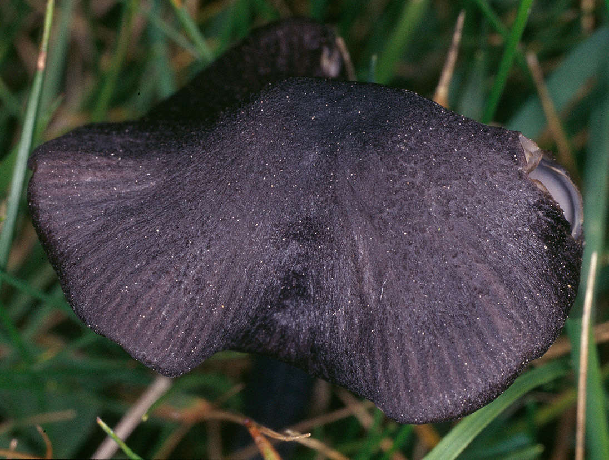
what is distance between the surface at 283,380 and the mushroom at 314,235 2.5 cm
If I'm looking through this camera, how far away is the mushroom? 6.8 cm
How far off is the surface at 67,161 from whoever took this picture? 7.3 cm
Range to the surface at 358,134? 6.9 cm
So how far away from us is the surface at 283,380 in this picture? 8.9 cm
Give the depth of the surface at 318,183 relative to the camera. 6.8 cm
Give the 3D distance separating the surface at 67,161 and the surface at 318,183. 2.0 cm
